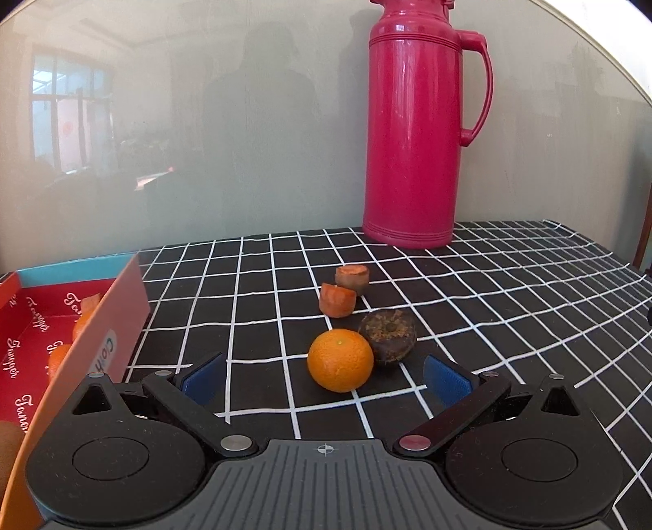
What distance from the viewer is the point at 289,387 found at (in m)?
0.18

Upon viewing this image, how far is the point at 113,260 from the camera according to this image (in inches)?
8.52

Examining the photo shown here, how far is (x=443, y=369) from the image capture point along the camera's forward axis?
11.6 centimetres

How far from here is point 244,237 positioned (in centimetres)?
41.0

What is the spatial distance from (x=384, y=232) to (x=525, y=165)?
15.15 inches

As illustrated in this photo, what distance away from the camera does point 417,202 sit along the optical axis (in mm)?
358

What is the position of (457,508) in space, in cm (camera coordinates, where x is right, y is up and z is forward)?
(2.4, -4.0, 3.9)

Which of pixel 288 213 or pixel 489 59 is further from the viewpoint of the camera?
pixel 288 213

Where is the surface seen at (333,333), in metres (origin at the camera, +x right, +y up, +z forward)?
(0.005, -0.030, 0.176)

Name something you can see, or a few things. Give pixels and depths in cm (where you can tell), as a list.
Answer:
- red box [36, 326]
- black-and-white checked tablecloth [509, 293]: 27.8 cm
- tall pink thermos jug [419, 122]: 31.7 cm

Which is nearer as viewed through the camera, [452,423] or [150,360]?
[452,423]

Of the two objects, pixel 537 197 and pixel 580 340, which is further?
pixel 537 197

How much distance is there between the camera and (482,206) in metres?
0.51

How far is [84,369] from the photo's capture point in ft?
0.40

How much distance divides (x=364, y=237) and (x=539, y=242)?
0.31m

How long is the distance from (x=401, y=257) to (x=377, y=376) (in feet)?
0.64

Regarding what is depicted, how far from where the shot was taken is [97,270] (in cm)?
21.6

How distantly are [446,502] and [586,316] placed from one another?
12.52 inches
